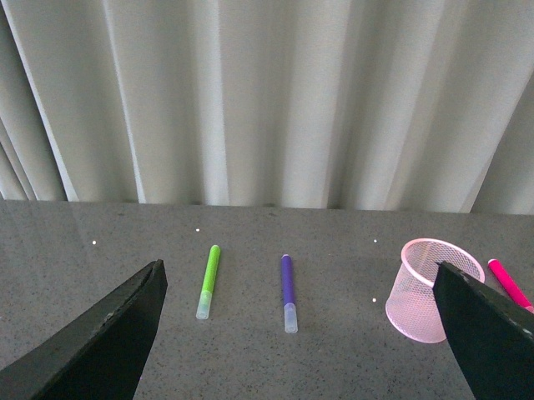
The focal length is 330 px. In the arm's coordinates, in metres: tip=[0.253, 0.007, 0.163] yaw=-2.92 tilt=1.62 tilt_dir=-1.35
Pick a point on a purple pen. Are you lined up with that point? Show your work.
Purple pen: pixel (288, 292)
Spot straight below the gripper: below the picture
Error right in the picture ≈ 0.028 m
Error up in the picture ≈ 0.269 m
Picture right, in the arm's axes = (cos(yaw), sin(yaw)) = (cos(-2.92), sin(-2.92)) = (-0.976, -0.220)
Picture up, in the arm's axes = (-sin(yaw), cos(yaw)) = (0.220, -0.976)
Move = error right × picture right + error up × picture up = 0.028 × (-0.976, -0.220) + 0.269 × (0.220, -0.976) = (0.032, -0.269) m
Goal = tip + move = (0.253, 0.007) + (0.032, -0.269) = (0.285, -0.262) m
Length of the move = √(0.032² + (-0.269)²) = 0.271 m
Lined up (within 0.02 m)? 0.271 ≥ 0.02, so no
